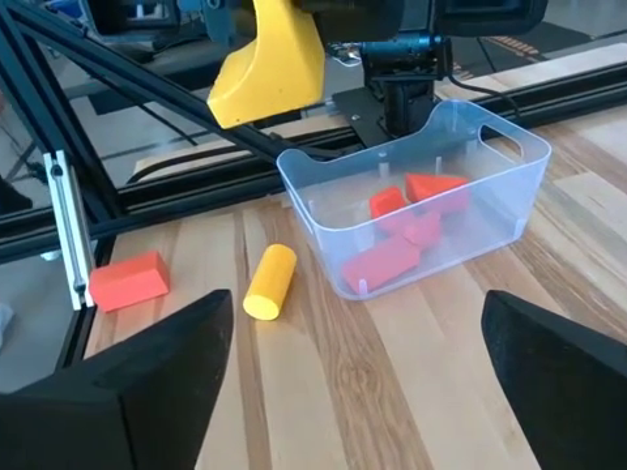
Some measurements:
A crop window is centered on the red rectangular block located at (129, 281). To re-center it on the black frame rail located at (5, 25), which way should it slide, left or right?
left

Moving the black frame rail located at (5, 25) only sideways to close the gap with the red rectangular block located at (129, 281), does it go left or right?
right

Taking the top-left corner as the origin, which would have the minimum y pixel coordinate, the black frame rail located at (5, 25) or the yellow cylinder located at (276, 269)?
the black frame rail

